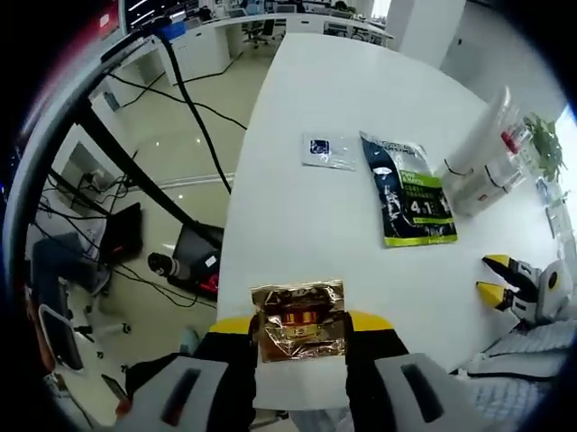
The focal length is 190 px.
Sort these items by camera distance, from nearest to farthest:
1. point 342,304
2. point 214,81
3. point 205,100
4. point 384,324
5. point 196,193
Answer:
point 384,324 < point 342,304 < point 196,193 < point 205,100 < point 214,81

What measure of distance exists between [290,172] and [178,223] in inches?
39.44

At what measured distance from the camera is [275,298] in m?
0.117

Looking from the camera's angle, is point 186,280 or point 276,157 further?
point 186,280

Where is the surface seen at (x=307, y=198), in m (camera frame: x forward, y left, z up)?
(0.193, -0.011, 0.029)

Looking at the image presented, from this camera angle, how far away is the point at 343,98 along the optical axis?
270 mm

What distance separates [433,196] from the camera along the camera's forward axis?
0.201 m

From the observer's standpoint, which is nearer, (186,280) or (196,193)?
(186,280)

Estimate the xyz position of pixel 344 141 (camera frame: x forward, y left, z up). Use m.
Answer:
(0.226, -0.062, 0.112)

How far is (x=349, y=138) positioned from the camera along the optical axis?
0.752ft

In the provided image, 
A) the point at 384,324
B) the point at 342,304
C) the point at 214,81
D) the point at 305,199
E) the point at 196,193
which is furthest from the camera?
the point at 214,81

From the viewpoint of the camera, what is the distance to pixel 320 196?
0.638 ft

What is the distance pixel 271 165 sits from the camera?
0.680ft

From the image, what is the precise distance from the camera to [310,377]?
130 millimetres

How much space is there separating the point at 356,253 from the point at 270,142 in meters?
0.166

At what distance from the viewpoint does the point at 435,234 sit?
181mm

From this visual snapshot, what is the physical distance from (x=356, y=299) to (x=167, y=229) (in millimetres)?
1120

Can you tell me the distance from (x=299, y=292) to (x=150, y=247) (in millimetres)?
1165

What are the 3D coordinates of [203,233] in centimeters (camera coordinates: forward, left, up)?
(68.2, 36.9, -2.5)

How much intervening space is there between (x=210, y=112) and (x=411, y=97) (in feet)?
5.294

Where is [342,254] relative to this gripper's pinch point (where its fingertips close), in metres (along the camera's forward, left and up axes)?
(0.049, -0.044, 0.025)

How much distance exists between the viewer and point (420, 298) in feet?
0.519

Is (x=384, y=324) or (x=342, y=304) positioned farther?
(x=342, y=304)

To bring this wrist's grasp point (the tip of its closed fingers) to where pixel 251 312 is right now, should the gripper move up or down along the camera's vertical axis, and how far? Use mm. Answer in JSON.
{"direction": "down", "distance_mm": 24}

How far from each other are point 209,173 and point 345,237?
3.706 ft

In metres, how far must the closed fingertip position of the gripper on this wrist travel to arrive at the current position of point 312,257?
0.054

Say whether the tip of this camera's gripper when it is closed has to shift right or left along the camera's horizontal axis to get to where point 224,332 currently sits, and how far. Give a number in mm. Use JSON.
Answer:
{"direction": "left", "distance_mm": 34}
